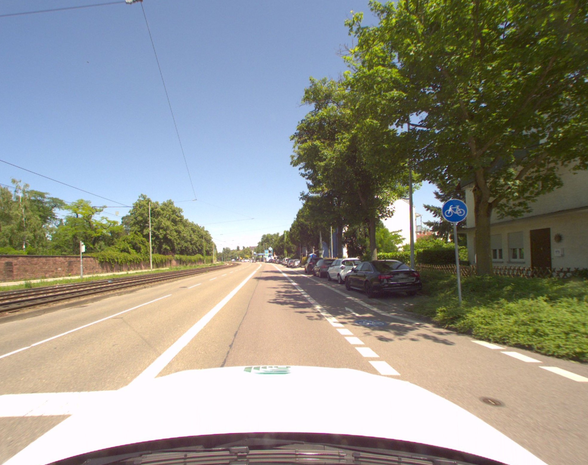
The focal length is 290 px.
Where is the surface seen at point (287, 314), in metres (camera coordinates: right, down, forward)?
(-0.20, 2.27, 7.96)

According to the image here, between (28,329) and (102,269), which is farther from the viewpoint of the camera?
(102,269)

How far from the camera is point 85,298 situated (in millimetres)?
12263

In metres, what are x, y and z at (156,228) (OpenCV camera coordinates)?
(-31.16, -0.82, 62.27)

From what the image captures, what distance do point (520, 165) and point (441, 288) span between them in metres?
4.54

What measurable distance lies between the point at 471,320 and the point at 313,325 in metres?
3.30

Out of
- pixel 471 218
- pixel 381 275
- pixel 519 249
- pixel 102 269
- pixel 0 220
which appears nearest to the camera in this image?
pixel 381 275

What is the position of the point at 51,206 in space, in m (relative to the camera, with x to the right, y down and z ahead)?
(-62.68, -6.76, 68.80)

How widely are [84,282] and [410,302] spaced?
23.1 m

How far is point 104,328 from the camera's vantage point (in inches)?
249

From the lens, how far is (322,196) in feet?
96.2

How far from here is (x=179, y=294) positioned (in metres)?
12.9

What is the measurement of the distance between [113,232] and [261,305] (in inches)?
2397

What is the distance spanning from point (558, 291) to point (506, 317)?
5.55ft

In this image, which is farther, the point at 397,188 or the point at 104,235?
the point at 104,235

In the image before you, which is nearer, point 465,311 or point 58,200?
point 465,311

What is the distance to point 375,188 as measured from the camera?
763 inches

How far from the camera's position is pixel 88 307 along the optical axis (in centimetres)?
987

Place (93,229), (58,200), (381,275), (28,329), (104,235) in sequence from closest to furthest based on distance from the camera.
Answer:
(28,329) → (381,275) → (104,235) → (93,229) → (58,200)

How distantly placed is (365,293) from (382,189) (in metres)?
8.38

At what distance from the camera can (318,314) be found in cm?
810

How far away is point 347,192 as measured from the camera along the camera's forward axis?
21.2 m

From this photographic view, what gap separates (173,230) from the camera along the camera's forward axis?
6326cm
